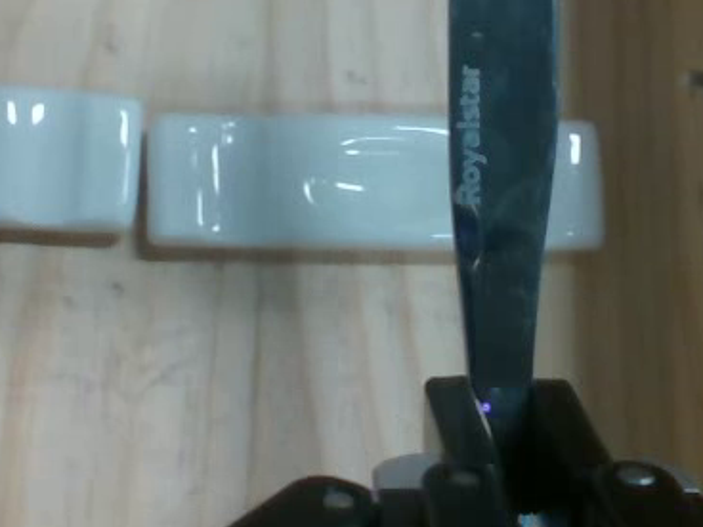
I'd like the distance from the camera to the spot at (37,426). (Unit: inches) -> 10.6 in.
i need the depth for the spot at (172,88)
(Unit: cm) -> 28.6 cm.
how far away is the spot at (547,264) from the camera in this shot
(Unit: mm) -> 298 mm.
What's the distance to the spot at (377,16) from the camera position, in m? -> 0.299 m.
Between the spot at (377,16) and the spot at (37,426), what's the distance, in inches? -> 5.3 in.
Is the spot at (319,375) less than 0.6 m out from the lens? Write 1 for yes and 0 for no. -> 1
